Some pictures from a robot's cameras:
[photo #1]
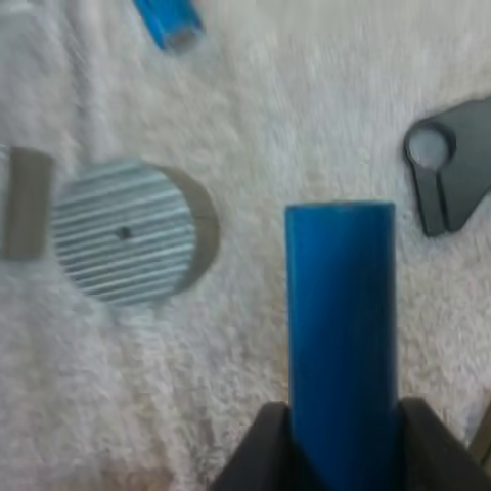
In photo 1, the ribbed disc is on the left.
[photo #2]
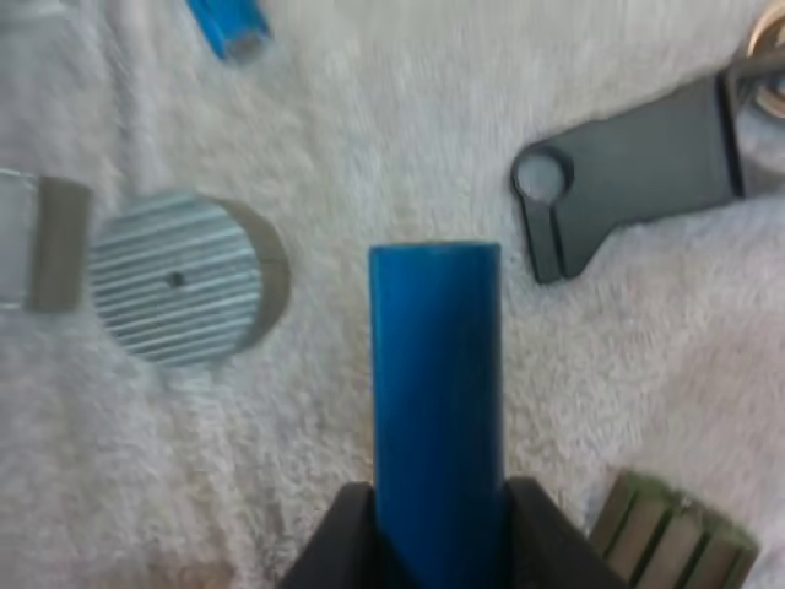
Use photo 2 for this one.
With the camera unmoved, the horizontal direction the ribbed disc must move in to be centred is right.
